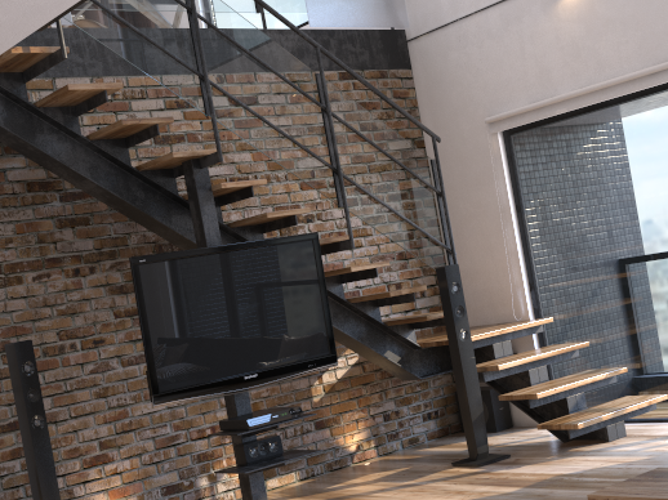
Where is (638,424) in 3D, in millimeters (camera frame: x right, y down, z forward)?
(1932, 1108, 7219)

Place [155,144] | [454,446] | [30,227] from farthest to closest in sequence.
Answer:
[454,446] > [155,144] > [30,227]

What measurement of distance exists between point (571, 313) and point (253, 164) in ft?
7.65

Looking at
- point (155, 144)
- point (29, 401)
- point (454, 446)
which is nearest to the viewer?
point (29, 401)

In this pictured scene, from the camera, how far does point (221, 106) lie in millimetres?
6119

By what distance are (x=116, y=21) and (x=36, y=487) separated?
7.88ft

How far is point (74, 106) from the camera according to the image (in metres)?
6.05

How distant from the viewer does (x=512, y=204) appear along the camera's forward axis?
786 cm

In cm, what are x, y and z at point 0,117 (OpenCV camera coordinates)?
(-170, -67, 586)

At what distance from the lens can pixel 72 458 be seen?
20.8 ft

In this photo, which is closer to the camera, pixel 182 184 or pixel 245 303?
pixel 245 303

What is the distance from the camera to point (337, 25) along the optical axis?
7.94 meters

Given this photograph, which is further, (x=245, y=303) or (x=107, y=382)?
(x=107, y=382)

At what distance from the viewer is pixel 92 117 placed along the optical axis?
22.0ft

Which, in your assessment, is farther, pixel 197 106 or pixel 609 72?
pixel 609 72

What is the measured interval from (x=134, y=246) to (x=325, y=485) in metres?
1.87

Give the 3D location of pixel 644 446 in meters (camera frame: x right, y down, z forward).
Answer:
(1.76, 1.11, 6.45)

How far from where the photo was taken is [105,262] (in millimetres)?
6634

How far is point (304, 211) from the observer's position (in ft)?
21.2

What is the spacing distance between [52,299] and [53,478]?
107 cm

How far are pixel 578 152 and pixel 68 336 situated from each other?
343 cm

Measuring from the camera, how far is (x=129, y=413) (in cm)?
659

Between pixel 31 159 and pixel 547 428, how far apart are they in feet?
10.8
